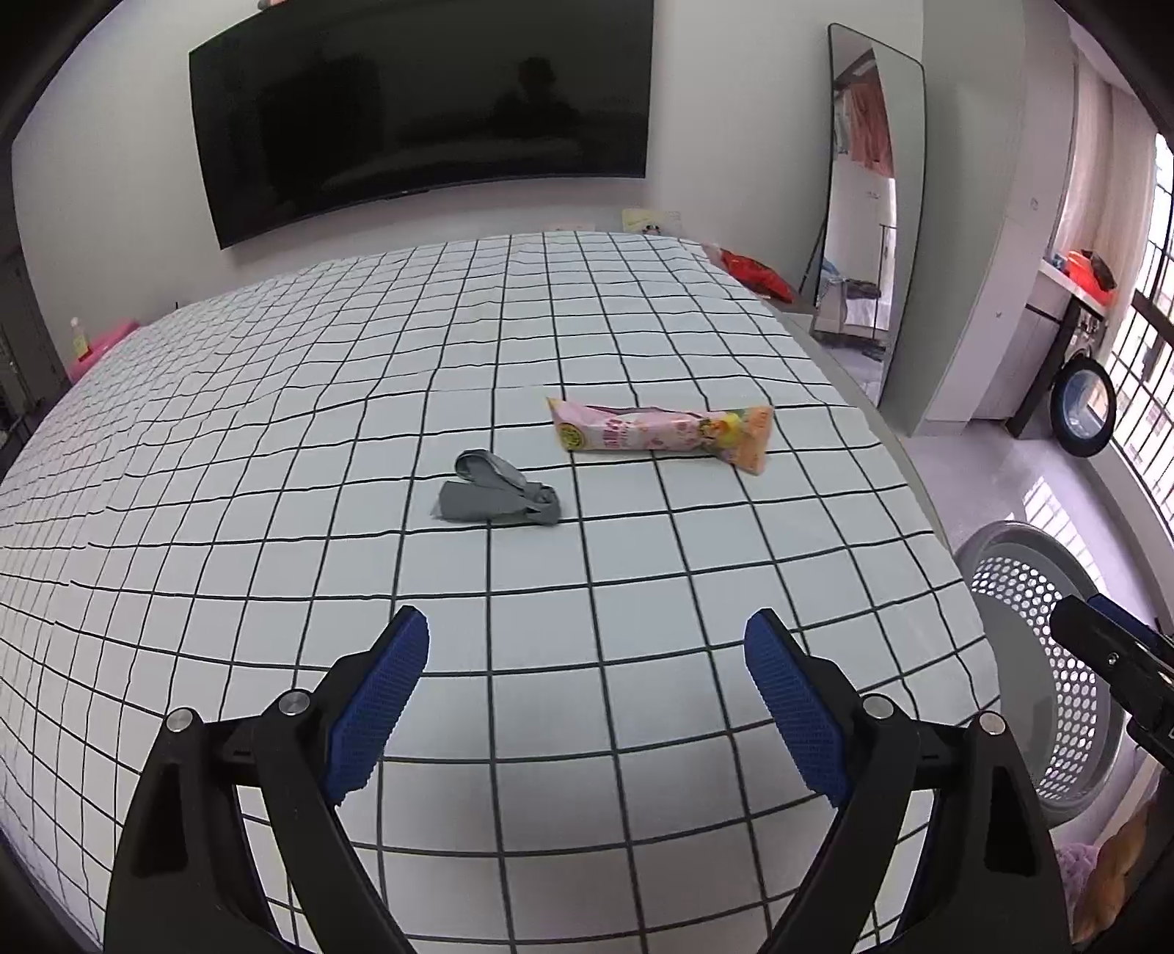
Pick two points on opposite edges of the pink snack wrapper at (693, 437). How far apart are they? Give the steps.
True size ≈ 12.0 cm
Edges: (558, 433), (768, 440)
Size in pixels = √((768 − 558)² + (440 − 433)²) = 210 px
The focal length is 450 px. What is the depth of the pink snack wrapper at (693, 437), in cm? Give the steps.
Depth = focal length × true size / size in pixels = 450 × 12.0 / 210 = 25.7 cm
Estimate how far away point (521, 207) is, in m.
1.17
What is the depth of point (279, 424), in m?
0.28
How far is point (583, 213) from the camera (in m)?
1.21
